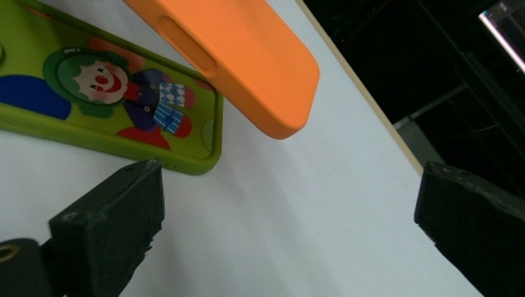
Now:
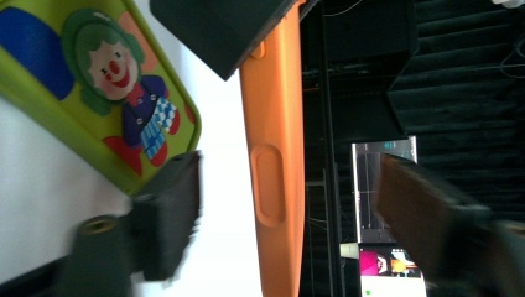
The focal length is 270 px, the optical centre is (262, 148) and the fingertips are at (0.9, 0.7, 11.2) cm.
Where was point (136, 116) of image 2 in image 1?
[142, 106]
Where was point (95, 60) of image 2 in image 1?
[81, 81]
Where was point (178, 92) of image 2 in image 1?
[180, 72]
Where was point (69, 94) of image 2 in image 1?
[70, 113]
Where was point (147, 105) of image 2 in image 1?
[150, 94]
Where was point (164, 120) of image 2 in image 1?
[174, 99]
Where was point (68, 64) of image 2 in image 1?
[60, 94]
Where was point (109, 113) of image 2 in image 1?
[113, 113]
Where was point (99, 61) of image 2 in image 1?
[85, 81]
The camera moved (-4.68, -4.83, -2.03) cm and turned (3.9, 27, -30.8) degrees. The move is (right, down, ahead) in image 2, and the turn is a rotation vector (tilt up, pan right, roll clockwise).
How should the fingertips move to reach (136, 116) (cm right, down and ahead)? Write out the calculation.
Match in image 1: (142, 106)
Lens distortion: small
Without the rotation = (142, 106) rotated by (-3.9, -27, 30.8) degrees = (1, -5)
Parallax in x = 1 - 136 = -135 px
Pixels from centre = 1 - 262 = -261 px
Depth = (focal length · move right - pixels from centre · move ahead) / parallax = (270 · (-4.68) - (-261) · (-2.03)) / (-135) = (-1263.6 - 529.83) / (-135) = -1793.43 / (-135) = 13.3 cm
Right of the camera = (x - centre x) · depth / focal length = (136 - 262) · 13.3 / 270 = -6.2 cm
Down from the camera = (y - centre y) · depth / focal length = (116 - 148) · 13.3 / 270 = -1.6 cm
Offset = (right, down, depth) - fingertips = (-6.2, -1.6, 13.3) - (0.9, 0.7, 11.2) = (-7.1, -2.3, 2.1) cm
Between the fingers? no
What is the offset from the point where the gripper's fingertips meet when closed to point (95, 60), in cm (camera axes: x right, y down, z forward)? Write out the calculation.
Match in image 1: (81, 81)
Lens distortion: small
Without the rotation = (81, 81) rotated by (-3.9, -27, 30.8) degrees = (-81, -103)
Parallax in x = -81 - 95 = -176 px
Pixels from centre = -81 - 262 = -343 px
Depth = (focal length · move right - pixels from centre · move ahead) / parallax = (270 · (-4.68) - (-343) · (-2.03)) / (-176) = (-1263.6 - 696.29) / (-176) = -1959.89 / (-176) = 11.1 cm
Right of the camera = (x - centre x) · depth / focal length = (95 - 262) · 11.1 / 270 = -6.9 cm
Down from the camera = (y - centre y) · depth / focal length = (60 - 148) · 11.1 / 270 = -3.6 cm
Offset = (right, down, depth) - fingertips = (-6.9, -3.6, 11.1) - (0.9, 0.7, 11.2) = (-7.8, -4.3, -0.1) cm
Between the fingers? no
